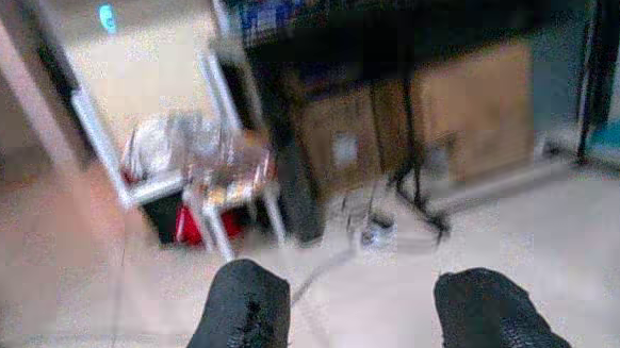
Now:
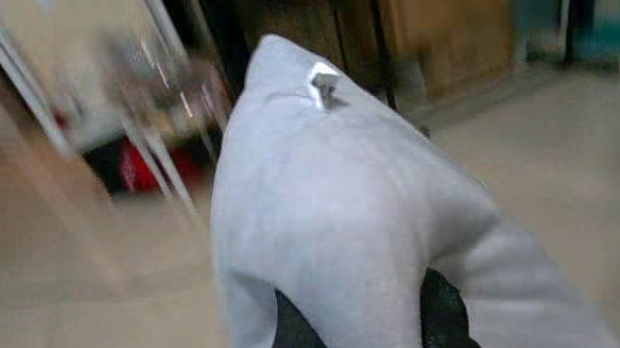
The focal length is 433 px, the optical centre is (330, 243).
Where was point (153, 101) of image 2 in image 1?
[213, 178]
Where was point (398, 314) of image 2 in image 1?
out of view
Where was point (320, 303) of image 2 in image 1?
out of view
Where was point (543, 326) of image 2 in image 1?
out of view
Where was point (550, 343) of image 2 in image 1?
out of view
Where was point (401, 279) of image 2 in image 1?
out of view
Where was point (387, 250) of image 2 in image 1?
out of view
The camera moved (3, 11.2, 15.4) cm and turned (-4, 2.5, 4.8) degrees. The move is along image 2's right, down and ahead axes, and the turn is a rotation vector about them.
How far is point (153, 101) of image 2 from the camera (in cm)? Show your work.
Match in image 1: (213, 178)
Lens distortion: small
Without the rotation = (213, 178) rotated by (4, -2.5, -4.8) degrees = (184, 157)
Shift in y = 157 − 101 = 56 px
Pixels from centre = 157 − 243 = -86 px
Depth = (focal length × move down − pixels from centre × move ahead) / shift = (433 × 11.2 − (-86) × 15.4) / 56 = (4849.6 − (-1324.4)) / 56 = 6174 / 56 = 110.2 cm
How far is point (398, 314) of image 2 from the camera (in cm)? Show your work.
Match in image 1: out of view, so can't triangulate
Estimated depth ≈ 6.0 cm
